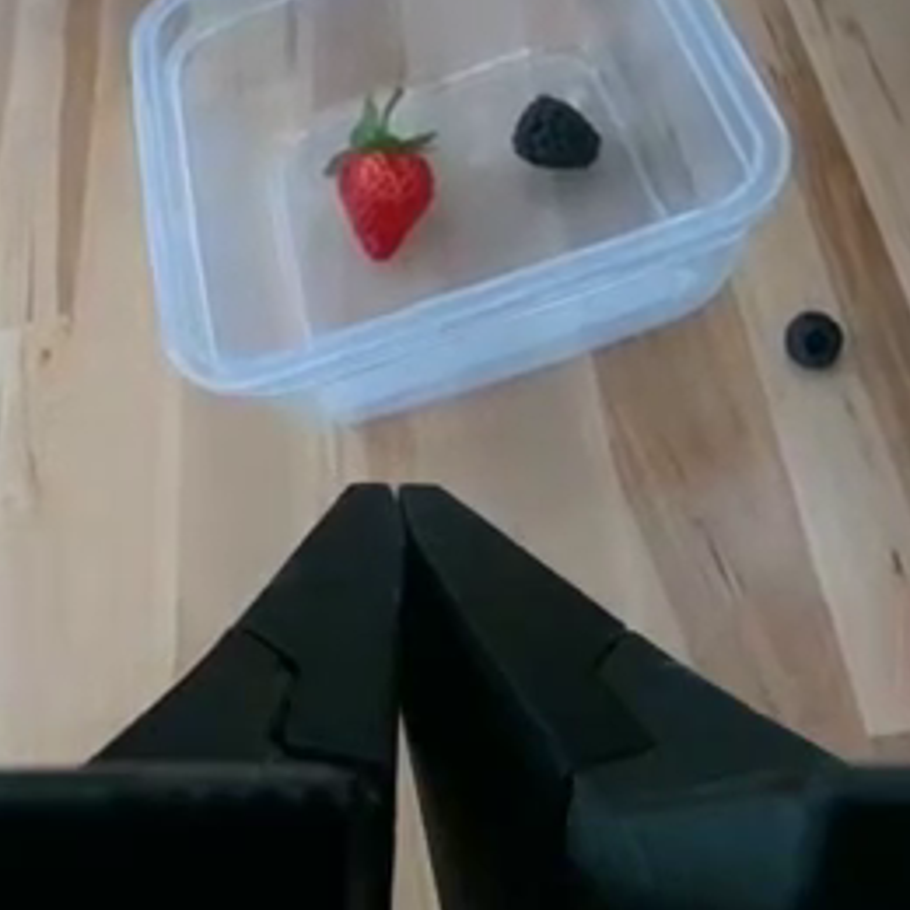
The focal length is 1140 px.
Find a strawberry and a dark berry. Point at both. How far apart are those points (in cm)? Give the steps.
Strawberry: at (379, 187), depth ≈ 35.7 cm
Dark berry: at (554, 138), depth ≈ 36.0 cm
Difference in the image plane ≈ 5.8 cm
Depth difference = 36.0 - 35.7 = 0.3 cm
Distance = sqrt(difference in the image plane^2 + depth difference^2) = sqrt(5.8^2 + 0.3^2) = 5.8 cm
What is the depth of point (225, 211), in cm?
38.9
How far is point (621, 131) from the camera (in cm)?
37.0
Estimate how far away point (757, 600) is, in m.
0.282
